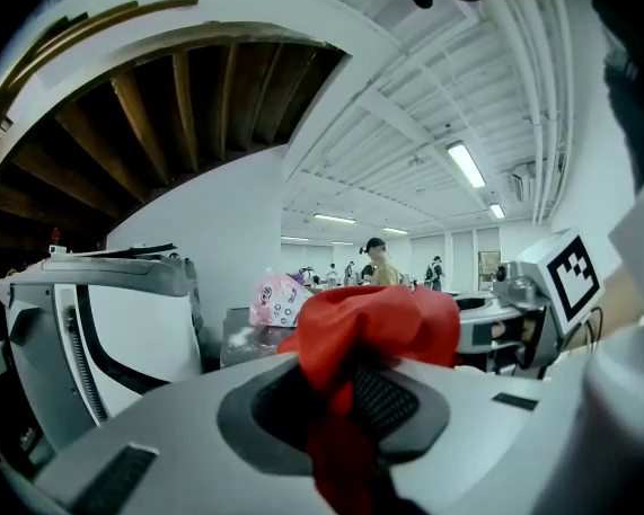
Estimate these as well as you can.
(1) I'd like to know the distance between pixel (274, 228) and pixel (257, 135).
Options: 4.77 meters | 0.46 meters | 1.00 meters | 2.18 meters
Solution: 1.00 meters
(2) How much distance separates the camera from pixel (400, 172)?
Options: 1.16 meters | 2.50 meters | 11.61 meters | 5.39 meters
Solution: 2.50 meters
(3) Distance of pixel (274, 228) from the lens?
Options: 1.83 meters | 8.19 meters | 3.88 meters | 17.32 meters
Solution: 1.83 meters
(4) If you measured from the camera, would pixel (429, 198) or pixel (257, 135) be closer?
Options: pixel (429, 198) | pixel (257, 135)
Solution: pixel (257, 135)
